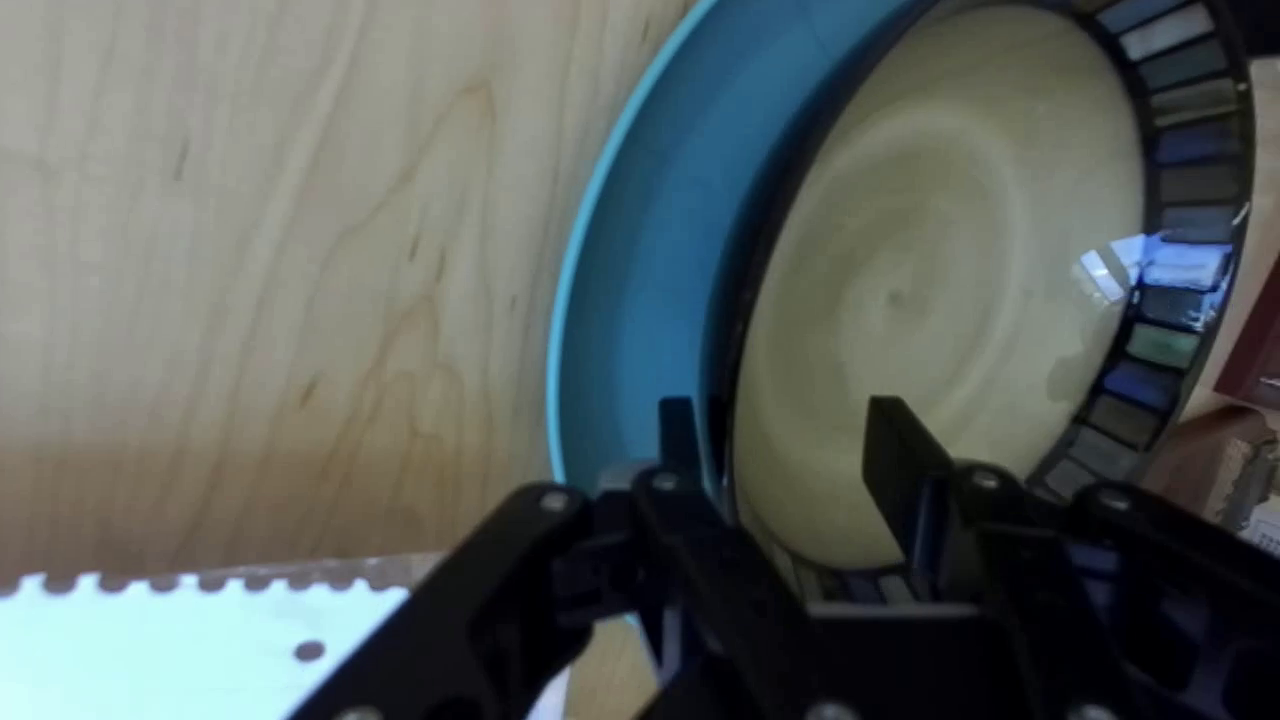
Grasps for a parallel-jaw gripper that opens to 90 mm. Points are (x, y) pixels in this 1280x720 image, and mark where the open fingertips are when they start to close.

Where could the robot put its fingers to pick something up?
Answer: [[489, 325], [618, 319]]

